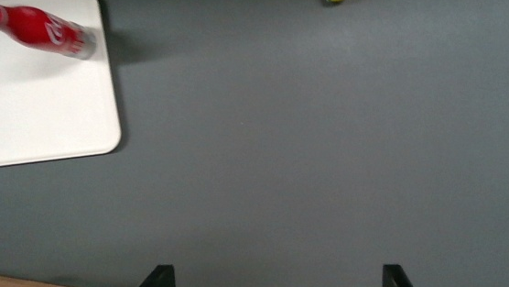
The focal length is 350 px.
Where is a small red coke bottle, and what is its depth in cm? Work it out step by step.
Location: (37, 29)
Opposite edges: (42, 49), (50, 14)
Span in the image = √((50 - 42)² + (49 - 14)²) = 36 px
Real span ≈ 4.6 cm
Depth = focal length · real span / span in the image = 350 · 4.6 / 36 = 44.7 cm
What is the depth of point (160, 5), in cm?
55.0
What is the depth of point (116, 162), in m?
0.571
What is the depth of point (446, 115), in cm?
58.8
